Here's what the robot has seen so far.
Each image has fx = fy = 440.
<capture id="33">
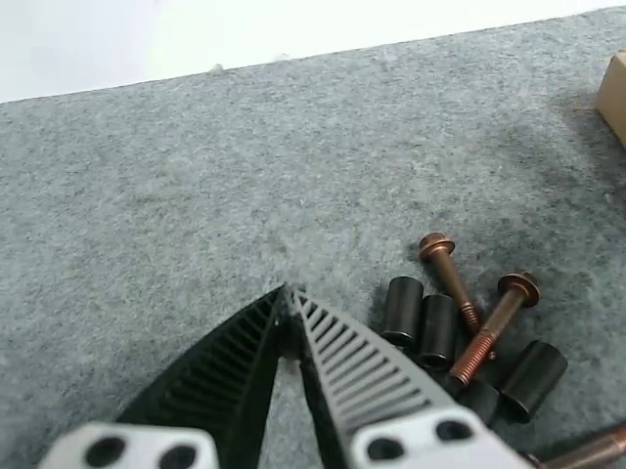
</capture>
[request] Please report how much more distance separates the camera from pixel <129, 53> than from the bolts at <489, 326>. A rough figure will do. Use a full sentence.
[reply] Along the optical axis, pixel <129, 53> lies beyond the bolts at <489, 326> by 199 mm.
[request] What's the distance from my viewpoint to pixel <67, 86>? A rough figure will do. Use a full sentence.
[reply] The range from the camera to pixel <67, 86> is 419 mm.
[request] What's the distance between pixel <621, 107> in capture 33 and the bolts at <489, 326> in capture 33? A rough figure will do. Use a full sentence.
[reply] Pixel <621, 107> in capture 33 and the bolts at <489, 326> in capture 33 are 207 mm apart.
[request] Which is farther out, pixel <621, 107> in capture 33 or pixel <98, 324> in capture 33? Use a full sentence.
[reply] Comparing pixel <621, 107> in capture 33 with pixel <98, 324> in capture 33, the object at greater depth is pixel <621, 107> in capture 33.
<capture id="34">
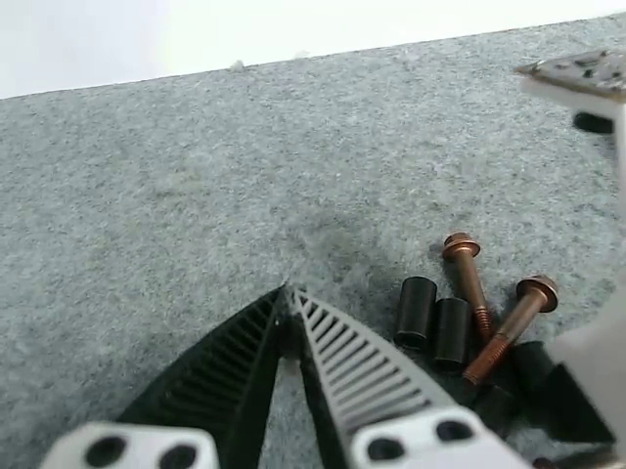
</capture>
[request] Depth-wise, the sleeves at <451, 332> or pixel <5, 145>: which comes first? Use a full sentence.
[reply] Of pixel <5, 145> and the sleeves at <451, 332>, the one nearer the lens is the sleeves at <451, 332>.
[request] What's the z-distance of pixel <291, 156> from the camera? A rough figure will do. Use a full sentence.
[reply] The distance between the camera and pixel <291, 156> comes out to 330 mm.
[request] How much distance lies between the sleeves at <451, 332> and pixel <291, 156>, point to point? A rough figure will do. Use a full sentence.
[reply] The 3D distance between the sleeves at <451, 332> and pixel <291, 156> comes to 181 mm.
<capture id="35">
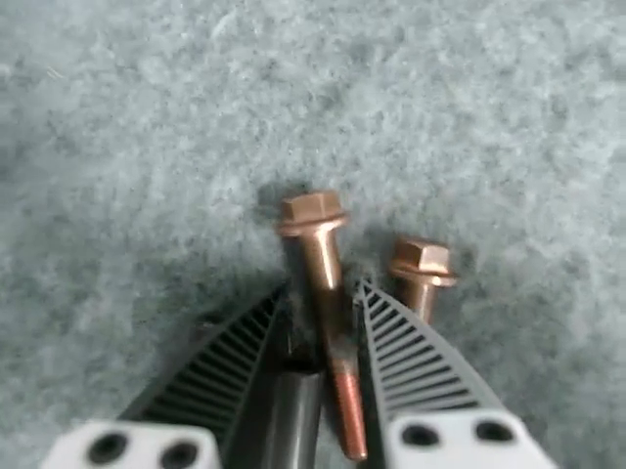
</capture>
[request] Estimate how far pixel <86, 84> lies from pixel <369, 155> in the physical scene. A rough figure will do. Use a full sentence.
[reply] The 3D distance between pixel <369, 155> and pixel <86, 84> comes to 91 mm.
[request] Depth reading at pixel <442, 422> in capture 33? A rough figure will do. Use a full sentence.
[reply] The camera sees pixel <442, 422> in capture 33 at a depth of 76 mm.
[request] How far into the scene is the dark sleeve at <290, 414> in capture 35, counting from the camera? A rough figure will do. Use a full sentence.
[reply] Looking through the camera, the dark sleeve at <290, 414> in capture 35 is about 120 mm away.
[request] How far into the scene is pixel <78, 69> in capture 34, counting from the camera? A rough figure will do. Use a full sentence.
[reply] Pixel <78, 69> in capture 34 lies at roughly 414 mm from the camera.
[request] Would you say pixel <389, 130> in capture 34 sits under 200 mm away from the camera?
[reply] no
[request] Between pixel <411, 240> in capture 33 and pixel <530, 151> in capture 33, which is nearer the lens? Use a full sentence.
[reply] For pixel <530, 151> in capture 33 versus pixel <411, 240> in capture 33, closer to the camera is pixel <411, 240> in capture 33.
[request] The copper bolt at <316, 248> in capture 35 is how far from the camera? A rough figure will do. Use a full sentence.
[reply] Seen from the camera, the copper bolt at <316, 248> in capture 35 lies at a depth of 127 mm.
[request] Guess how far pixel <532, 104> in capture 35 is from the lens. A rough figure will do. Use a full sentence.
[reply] The distance from the camera to pixel <532, 104> in capture 35 is 136 mm.
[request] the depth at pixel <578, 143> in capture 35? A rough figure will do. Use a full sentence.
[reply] Relative to the camera, pixel <578, 143> in capture 35 sits at a depth of 135 mm.
